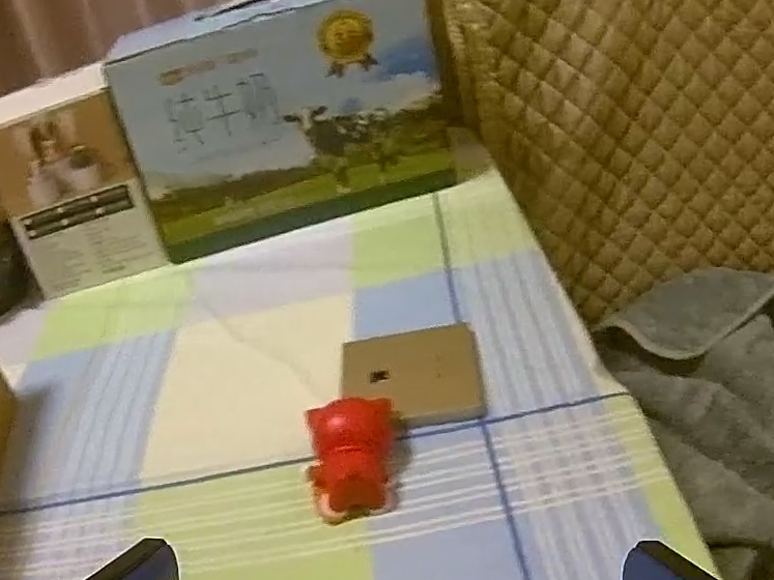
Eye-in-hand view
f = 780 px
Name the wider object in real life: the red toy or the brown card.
The brown card
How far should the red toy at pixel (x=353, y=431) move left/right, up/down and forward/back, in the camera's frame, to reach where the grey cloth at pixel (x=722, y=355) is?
0.369 m to the right, 0.047 m up, 0.354 m forward
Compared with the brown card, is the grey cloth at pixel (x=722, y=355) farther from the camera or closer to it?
Farther
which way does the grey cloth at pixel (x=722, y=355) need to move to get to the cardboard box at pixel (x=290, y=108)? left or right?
Left
